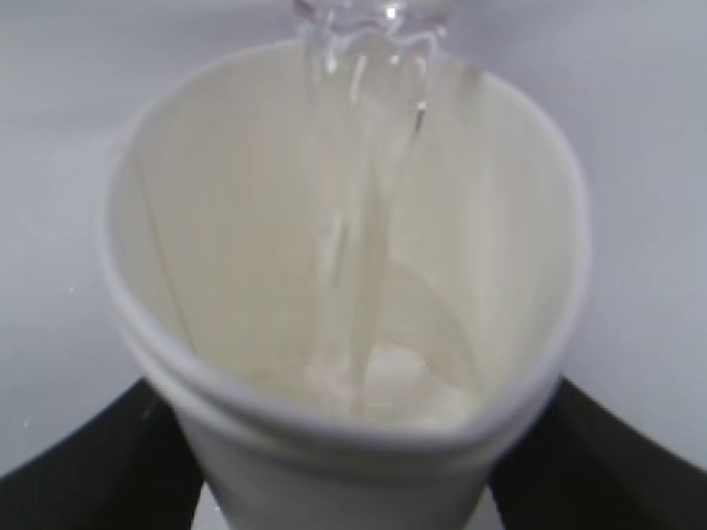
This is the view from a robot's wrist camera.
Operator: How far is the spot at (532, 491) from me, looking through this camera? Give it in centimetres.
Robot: About 9.4 cm from the camera.
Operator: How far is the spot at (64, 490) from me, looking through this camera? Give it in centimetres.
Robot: About 6.9 cm from the camera.
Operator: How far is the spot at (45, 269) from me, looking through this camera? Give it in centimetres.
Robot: About 19.5 cm from the camera.
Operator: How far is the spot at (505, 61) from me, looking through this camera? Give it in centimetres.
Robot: About 28.8 cm from the camera.
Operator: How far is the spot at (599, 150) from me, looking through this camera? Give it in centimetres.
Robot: About 25.0 cm from the camera.
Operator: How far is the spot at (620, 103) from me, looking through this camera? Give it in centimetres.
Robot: About 27.2 cm from the camera.
